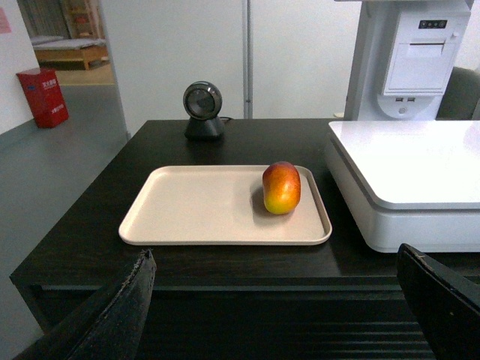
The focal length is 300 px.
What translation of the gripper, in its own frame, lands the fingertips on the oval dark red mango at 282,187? Right: 4.4 centimeters / down: 15.8 centimeters / forward: 30.8 centimeters
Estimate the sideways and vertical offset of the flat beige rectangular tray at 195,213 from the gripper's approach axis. Left: 9.0 centimeters / down: 20.8 centimeters
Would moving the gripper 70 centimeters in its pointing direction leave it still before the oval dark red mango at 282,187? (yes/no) No
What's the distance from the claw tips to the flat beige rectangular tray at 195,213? Around 38.7 centimeters
